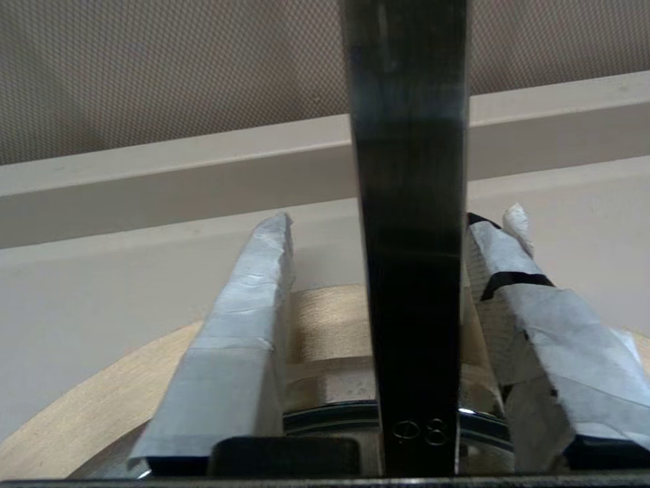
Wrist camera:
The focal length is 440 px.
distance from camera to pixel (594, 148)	0.15 metres
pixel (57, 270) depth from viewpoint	0.16 metres
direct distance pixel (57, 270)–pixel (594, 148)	0.20 metres
